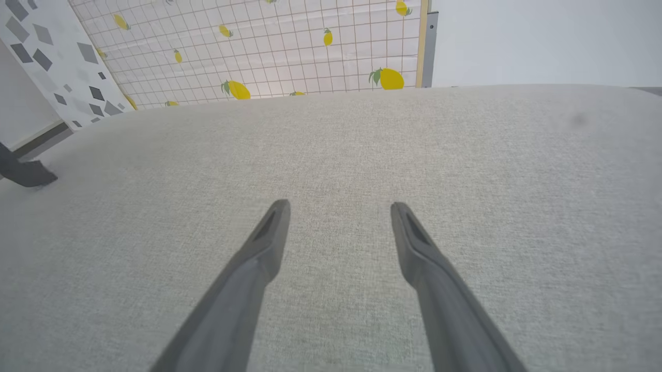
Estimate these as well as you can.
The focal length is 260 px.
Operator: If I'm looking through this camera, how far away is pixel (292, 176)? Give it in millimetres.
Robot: 256 mm
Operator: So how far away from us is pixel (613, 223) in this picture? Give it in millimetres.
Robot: 178 mm
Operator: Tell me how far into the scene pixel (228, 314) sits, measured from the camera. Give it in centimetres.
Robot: 6.1 cm
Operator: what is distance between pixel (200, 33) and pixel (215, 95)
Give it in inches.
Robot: 8.9 in
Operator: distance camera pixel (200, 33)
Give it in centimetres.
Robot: 86.8 cm
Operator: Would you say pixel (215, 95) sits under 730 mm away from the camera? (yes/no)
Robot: no
